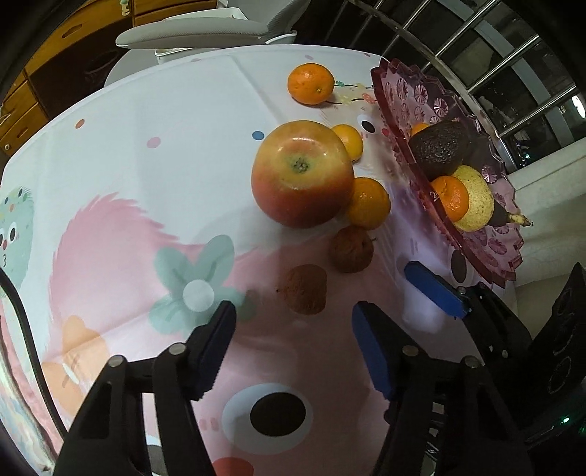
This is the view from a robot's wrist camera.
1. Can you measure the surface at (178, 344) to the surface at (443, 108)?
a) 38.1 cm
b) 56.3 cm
a
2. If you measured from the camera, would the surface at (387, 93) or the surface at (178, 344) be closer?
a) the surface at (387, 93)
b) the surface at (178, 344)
b
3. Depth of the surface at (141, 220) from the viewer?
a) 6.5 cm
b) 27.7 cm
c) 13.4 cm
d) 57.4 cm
c
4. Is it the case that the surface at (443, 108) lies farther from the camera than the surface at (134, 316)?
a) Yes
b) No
a
